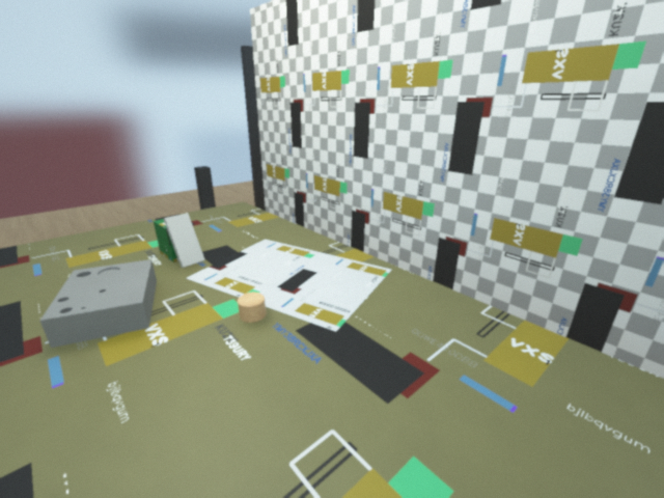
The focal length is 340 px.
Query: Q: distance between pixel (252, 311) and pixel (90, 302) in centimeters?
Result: approximately 21 centimeters
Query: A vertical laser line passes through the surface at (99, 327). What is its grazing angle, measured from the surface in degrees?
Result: approximately 0 deg
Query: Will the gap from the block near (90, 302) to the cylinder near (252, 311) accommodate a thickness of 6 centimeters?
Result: yes
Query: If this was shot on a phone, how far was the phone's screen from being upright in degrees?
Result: approximately 23 deg
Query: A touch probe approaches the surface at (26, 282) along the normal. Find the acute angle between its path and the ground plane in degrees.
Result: approximately 90 deg
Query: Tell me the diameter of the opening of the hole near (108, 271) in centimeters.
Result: approximately 3 centimeters
